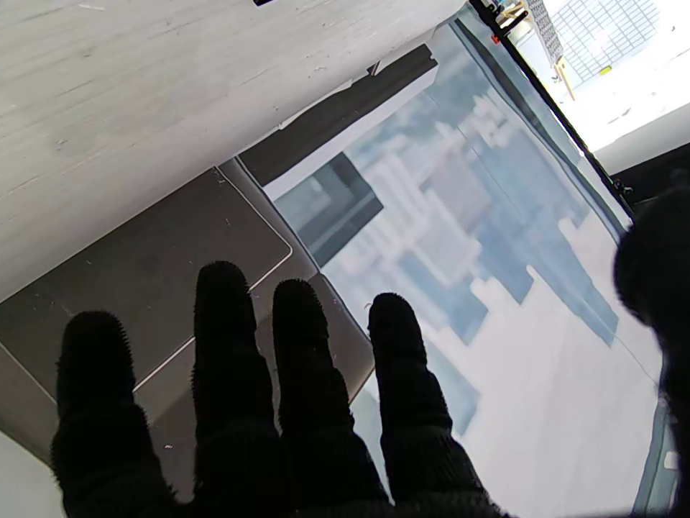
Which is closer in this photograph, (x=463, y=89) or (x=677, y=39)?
(x=463, y=89)

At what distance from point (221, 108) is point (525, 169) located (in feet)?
2.497

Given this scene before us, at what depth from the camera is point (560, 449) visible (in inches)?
29.32

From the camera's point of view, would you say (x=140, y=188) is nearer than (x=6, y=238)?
No

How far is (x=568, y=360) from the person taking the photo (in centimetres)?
81.9

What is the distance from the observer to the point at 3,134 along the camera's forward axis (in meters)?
0.197

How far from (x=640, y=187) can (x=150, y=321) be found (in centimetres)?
523.6

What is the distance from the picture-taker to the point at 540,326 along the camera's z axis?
2.651 ft

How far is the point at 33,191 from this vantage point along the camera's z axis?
256 mm

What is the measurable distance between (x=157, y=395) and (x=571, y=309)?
2.707 feet

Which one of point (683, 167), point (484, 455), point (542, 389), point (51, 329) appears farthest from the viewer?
point (683, 167)

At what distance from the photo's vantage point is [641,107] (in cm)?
385.6

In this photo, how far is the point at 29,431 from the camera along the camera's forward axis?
15.82 inches

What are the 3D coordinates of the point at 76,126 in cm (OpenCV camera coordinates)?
(-16.3, -8.0, 23.6)

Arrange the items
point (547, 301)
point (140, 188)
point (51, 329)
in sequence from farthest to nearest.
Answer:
point (547, 301), point (51, 329), point (140, 188)

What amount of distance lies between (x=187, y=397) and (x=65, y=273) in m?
0.203

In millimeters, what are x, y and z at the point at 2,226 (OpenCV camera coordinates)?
(-232, -22, 261)

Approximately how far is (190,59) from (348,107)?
497 millimetres

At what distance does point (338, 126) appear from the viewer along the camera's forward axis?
2.318ft

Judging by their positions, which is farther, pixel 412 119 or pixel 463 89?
pixel 463 89

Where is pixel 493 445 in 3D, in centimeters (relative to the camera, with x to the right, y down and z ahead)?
(25.6, 32.3, 67.7)

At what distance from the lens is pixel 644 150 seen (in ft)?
13.973

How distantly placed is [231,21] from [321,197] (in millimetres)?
396
